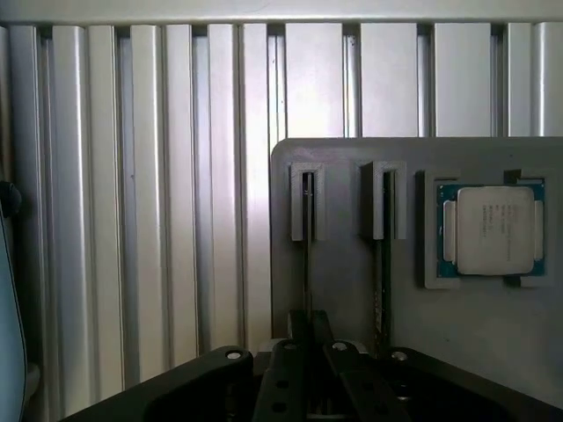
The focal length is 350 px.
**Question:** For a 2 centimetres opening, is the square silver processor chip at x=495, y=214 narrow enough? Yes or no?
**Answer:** no

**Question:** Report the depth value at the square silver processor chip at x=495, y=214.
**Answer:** 164 millimetres

